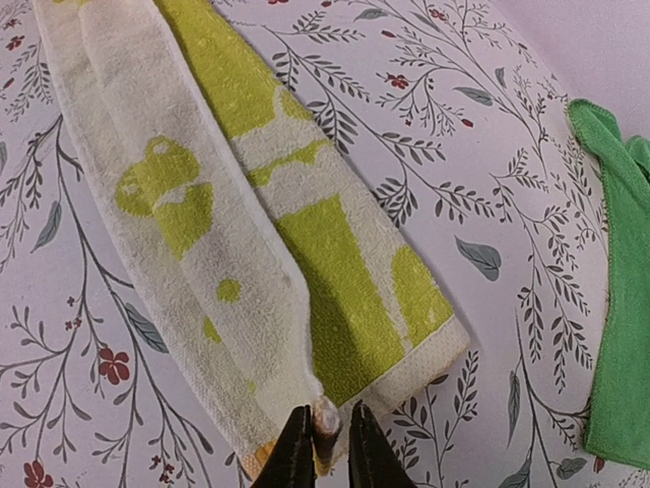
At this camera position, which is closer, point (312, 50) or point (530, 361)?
point (530, 361)

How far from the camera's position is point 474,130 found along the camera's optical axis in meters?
0.198

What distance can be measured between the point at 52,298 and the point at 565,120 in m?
0.364

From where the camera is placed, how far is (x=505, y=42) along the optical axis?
0.246 m

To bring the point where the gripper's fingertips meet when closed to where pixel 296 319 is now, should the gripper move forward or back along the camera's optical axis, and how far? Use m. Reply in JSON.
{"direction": "forward", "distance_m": 0.042}

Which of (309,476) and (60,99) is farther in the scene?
(60,99)

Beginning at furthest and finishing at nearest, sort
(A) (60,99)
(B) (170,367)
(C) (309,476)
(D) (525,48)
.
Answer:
(D) (525,48), (A) (60,99), (B) (170,367), (C) (309,476)

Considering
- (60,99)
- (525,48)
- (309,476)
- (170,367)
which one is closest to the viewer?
(309,476)

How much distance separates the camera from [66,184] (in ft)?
0.447

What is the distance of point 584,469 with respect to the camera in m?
0.145

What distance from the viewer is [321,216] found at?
0.500 feet

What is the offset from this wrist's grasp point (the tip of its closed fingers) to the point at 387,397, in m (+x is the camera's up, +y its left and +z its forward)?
(-0.013, -0.024, 0.040)

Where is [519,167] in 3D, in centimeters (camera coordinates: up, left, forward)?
(4.8, -12.5, 19.7)

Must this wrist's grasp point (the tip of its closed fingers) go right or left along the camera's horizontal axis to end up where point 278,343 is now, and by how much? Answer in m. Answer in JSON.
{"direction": "left", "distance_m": 0.020}

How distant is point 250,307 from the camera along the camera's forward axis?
0.135m

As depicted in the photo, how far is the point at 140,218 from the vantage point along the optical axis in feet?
0.455

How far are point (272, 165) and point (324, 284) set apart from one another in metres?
0.059

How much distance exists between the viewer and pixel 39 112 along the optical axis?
0.143m

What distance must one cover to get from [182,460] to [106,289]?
0.079 meters

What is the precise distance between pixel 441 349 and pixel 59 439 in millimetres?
176

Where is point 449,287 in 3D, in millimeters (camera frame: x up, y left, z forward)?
(-22, -60, 161)

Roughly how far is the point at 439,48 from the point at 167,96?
18.9 cm

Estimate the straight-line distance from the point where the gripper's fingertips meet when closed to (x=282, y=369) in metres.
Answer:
0.040

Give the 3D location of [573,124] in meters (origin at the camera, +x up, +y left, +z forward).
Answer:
(0.090, -0.190, 0.209)

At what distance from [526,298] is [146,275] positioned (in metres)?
0.191

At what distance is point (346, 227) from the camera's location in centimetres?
15.3

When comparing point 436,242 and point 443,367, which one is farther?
point 436,242
